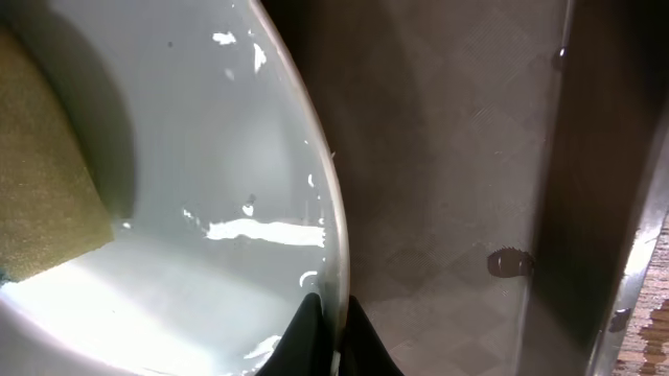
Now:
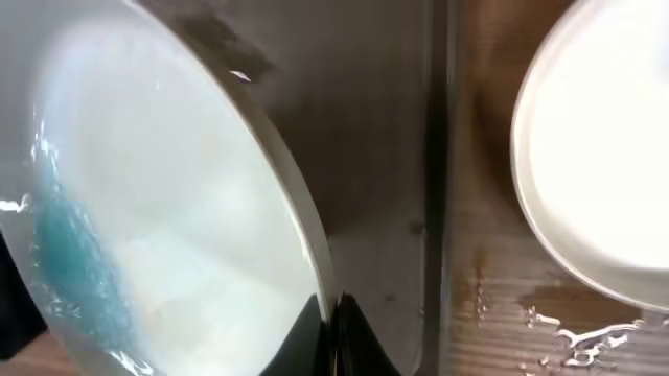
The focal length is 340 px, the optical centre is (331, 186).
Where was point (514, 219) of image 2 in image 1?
out of view
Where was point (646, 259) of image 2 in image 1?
out of view
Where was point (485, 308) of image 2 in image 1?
out of view
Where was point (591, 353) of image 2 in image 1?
out of view
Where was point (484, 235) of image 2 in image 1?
out of view
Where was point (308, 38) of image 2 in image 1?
out of view
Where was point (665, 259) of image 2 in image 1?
out of view
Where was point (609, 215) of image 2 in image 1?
out of view
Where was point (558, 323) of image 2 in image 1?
out of view
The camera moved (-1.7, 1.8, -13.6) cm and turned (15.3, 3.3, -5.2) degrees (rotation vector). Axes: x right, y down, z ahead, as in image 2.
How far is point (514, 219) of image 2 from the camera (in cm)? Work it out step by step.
In image 1: out of view, so can't triangulate
Depth by eye ~ 20.4 cm
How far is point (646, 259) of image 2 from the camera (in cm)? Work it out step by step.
In image 1: out of view, so can't triangulate
Depth by eye ~ 19.3 cm
